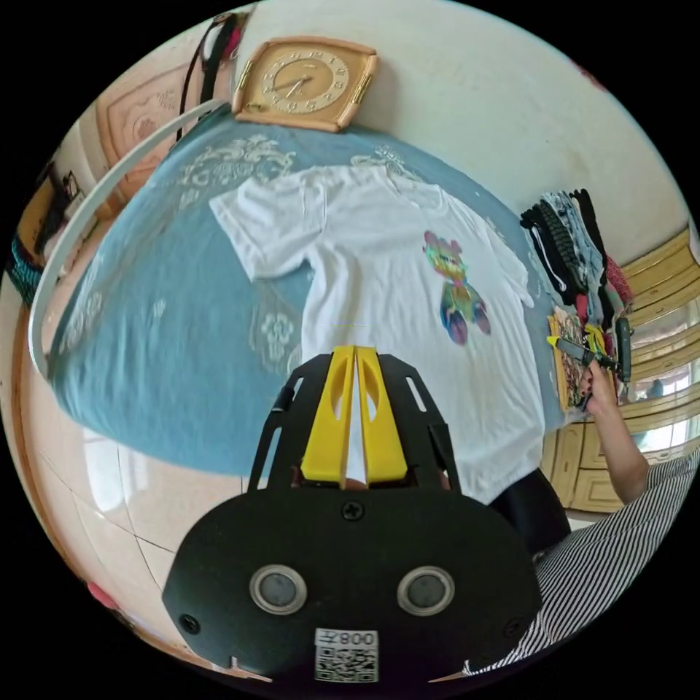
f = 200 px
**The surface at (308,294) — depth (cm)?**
28 cm

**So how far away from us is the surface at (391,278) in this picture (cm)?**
34 cm

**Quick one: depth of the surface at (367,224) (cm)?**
35 cm

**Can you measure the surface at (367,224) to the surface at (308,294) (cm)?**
20 cm

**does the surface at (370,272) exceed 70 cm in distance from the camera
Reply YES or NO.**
NO

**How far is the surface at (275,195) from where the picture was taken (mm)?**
298 mm

